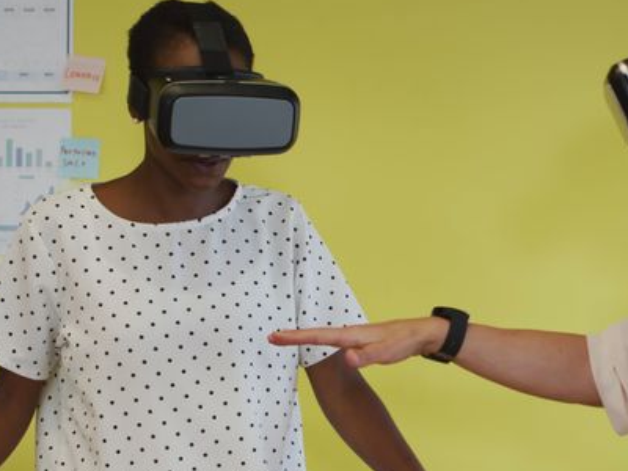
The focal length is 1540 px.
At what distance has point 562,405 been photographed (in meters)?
3.20

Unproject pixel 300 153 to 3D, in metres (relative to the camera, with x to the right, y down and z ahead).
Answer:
(-0.03, -0.17, 3.26)

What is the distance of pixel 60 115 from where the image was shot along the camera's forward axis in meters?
3.34

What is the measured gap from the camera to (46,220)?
214 centimetres

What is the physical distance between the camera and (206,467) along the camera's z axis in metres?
2.04

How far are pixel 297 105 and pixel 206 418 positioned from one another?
0.50 meters

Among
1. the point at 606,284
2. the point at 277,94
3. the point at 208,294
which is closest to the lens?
the point at 277,94

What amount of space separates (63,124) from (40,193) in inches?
6.1

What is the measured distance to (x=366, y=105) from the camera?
3.25m

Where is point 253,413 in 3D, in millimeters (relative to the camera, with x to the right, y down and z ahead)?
(-80, 238, 2065)

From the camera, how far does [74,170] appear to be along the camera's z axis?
3.33 metres

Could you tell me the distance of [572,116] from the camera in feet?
10.5

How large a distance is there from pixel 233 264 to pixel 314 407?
1224mm

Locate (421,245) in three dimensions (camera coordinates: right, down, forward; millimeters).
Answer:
(226, 21, 3225)

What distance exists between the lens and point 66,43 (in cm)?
334

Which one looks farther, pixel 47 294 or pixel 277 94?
pixel 47 294

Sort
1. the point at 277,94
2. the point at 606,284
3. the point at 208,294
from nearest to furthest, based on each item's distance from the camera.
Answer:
the point at 277,94 < the point at 208,294 < the point at 606,284

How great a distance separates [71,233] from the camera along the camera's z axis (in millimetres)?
2115

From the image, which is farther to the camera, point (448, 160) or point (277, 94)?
point (448, 160)

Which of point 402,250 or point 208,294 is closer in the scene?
point 208,294

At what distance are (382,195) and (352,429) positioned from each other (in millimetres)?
1093

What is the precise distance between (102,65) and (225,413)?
145cm

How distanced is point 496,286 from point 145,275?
50.2 inches
